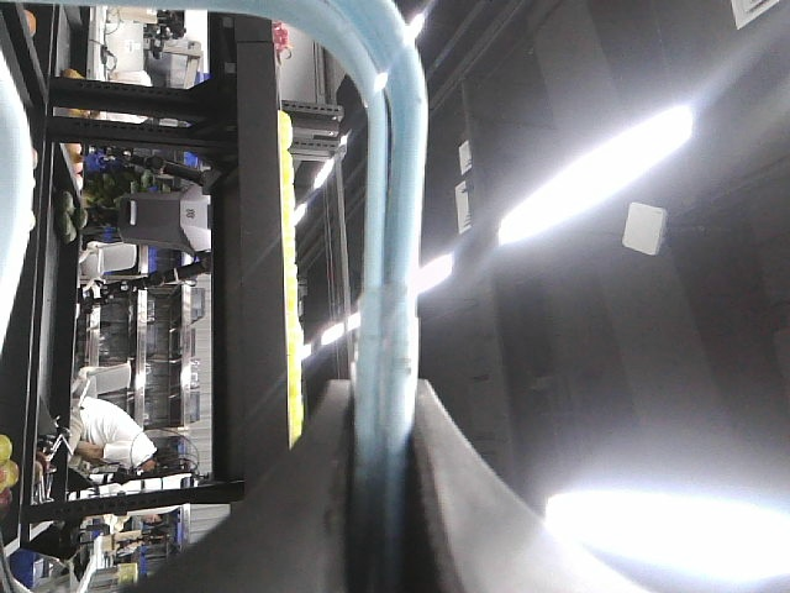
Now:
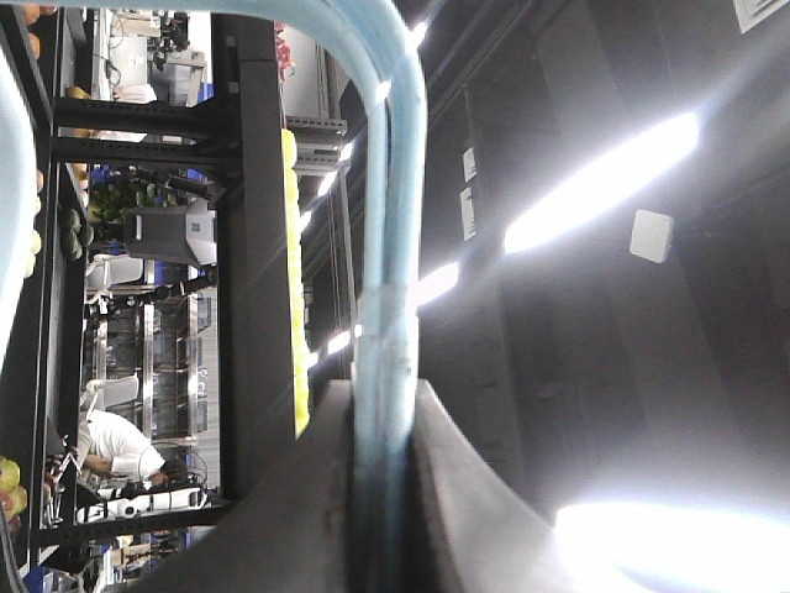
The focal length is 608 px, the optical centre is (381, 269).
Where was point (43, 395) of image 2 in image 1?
[36, 375]
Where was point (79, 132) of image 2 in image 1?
[74, 113]
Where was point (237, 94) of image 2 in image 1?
[234, 76]
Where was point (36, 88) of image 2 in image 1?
[32, 68]
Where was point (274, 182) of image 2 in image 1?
[270, 168]
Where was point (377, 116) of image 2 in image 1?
moved
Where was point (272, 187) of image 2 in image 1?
[267, 168]
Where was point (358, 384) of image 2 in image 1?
on the gripper
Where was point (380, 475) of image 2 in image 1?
on the gripper
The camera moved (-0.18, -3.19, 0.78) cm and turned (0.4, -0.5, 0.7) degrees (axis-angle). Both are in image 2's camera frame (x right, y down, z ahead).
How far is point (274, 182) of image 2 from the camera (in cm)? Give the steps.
Match in image 1: (270, 168)
Lens distortion: small
Corrected for the turn = (270, 168) rotated by (-0.4, 0.5, -0.7) degrees = (274, 174)
Shift in y = 174 - 182 = -8 px, too small to triangulate
Estimated depth ≈ 152.0 cm
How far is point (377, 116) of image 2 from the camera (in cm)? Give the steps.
Match in image 1: it moved, so can't triangulate
Estimated depth ≈ 10.4 cm
